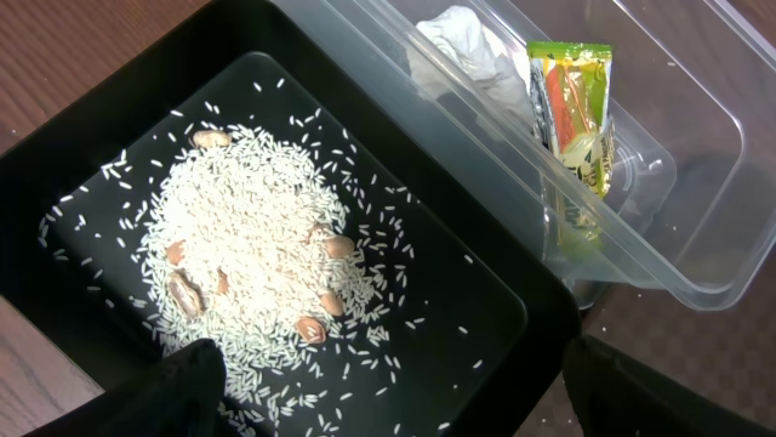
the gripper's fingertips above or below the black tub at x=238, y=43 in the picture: below
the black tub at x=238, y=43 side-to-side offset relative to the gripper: 0.091 m to the left
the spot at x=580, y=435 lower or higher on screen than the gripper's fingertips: lower
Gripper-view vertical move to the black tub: up
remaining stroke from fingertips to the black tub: 0.187 m
